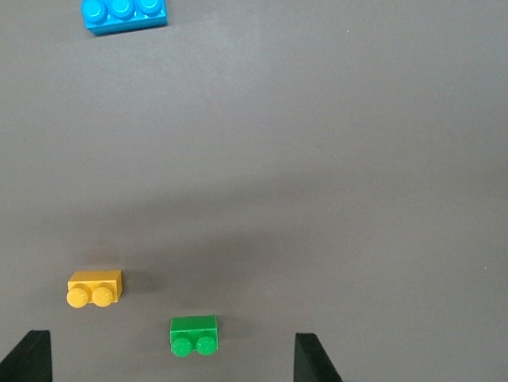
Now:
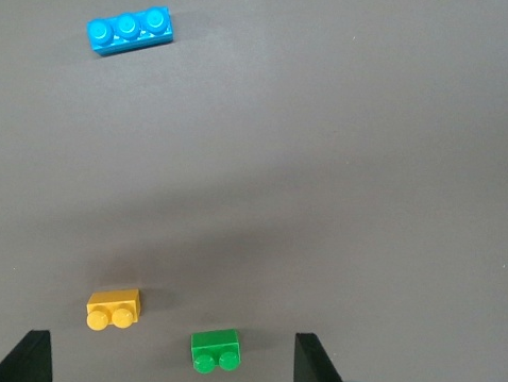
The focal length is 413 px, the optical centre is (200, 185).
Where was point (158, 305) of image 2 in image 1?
[139, 287]
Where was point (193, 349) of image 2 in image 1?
[172, 332]
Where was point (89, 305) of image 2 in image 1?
[70, 283]
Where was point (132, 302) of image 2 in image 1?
[113, 282]
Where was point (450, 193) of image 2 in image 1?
[434, 191]
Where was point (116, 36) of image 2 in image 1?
[109, 15]
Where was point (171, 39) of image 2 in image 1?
[165, 23]
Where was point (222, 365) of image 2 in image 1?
[199, 349]
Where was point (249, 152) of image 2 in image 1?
[237, 140]
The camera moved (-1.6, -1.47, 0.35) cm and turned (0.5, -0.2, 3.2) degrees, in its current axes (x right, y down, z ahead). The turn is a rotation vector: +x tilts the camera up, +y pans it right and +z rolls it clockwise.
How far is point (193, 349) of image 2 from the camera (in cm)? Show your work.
Match in image 1: (172, 332)
Lens distortion: small
Without the rotation = (172, 332) rotated by (-0.5, 0.2, -3.2) degrees = (182, 337)
Shift in y = 337 - 349 = -12 px
Pixels from centre = 337 - 185 = 152 px
Depth = (focal length * move down - pixels from centre * move ahead) / shift = (413 * (-1.47) - 152 * 0.35) / (-12) = (-607.11 - 53.2) / (-12) = -660.31 / (-12) = 55.0 cm
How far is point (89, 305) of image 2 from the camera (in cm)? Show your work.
Match in image 1: (70, 283)
Lens distortion: small
Without the rotation = (70, 283) rotated by (-0.5, 0.2, -3.2) degrees = (77, 294)
Shift in x = 77 - 89 = -12 px
Pixels from centre = 77 - 200 = -123 px
Depth = (focal length * move right - pixels from centre * move ahead) / shift = (413 * (-1.6) - (-123) * 0.35) / (-12) = (-660.8 - (-43.05)) / (-12) = -617.75 / (-12) = 51.5 cm
